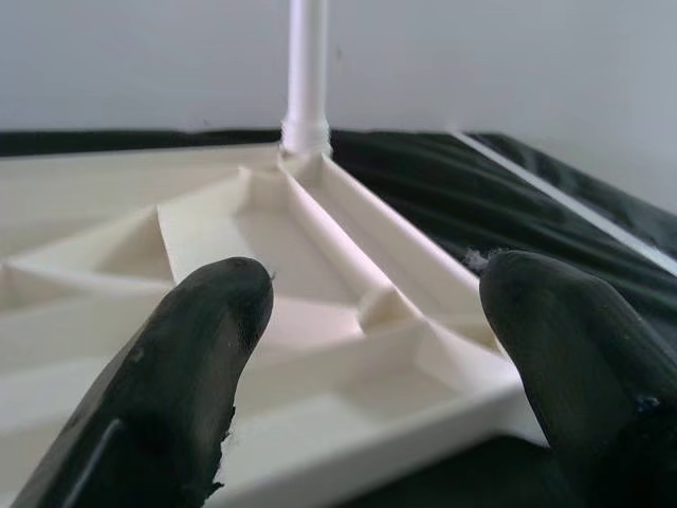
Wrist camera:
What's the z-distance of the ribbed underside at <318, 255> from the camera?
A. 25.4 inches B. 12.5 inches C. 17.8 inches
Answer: B
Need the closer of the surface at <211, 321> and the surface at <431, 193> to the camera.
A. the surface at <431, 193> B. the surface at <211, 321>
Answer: B
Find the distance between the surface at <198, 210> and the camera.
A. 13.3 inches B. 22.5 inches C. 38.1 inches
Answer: A
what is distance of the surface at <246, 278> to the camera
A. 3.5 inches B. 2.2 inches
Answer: A
